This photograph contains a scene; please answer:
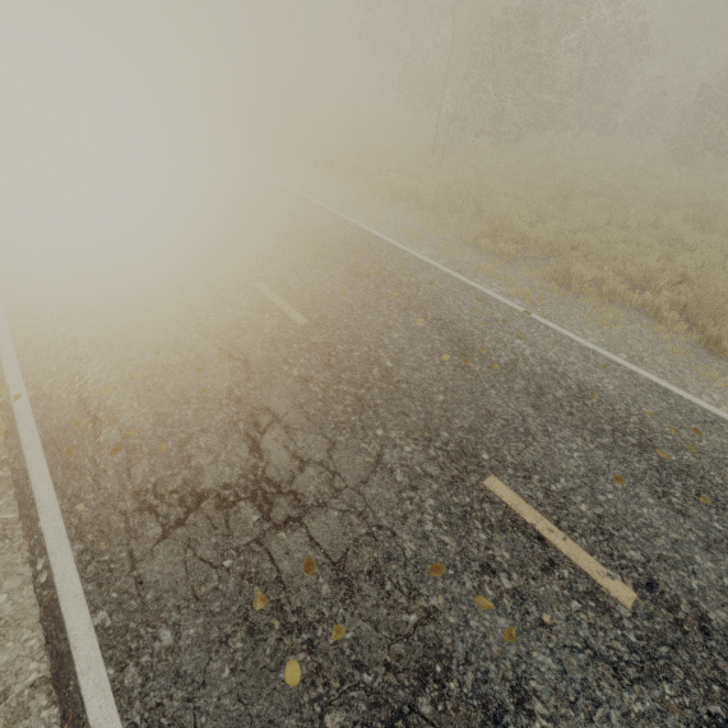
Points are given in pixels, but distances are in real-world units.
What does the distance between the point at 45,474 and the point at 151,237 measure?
18.6 feet

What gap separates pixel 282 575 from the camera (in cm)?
352

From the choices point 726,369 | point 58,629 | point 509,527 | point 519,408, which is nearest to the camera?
point 58,629

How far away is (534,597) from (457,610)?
2.28ft

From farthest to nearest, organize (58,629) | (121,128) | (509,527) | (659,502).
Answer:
(121,128)
(659,502)
(509,527)
(58,629)

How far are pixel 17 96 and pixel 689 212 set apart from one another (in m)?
20.5

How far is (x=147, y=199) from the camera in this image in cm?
979

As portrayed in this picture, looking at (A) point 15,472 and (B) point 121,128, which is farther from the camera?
(B) point 121,128

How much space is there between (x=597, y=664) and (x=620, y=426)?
2913mm

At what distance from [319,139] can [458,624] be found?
17.0 metres

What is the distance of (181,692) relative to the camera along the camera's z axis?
2915mm

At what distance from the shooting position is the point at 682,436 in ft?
17.2

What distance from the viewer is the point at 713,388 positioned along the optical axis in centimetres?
641

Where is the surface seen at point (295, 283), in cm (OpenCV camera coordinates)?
(-124, -145, 724)

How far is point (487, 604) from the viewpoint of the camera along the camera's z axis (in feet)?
11.3

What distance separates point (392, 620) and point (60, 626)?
2.59m

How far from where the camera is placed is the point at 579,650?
10.8 ft

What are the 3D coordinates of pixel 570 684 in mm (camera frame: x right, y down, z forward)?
(1511, 2343, 3111)

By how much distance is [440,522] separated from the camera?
3990mm

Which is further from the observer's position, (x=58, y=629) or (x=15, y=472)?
(x=15, y=472)

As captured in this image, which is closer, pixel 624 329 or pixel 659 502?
pixel 659 502

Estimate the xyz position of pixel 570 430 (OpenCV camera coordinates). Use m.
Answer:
(2.52, 0.80, 5.09)

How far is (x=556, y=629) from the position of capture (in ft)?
11.1
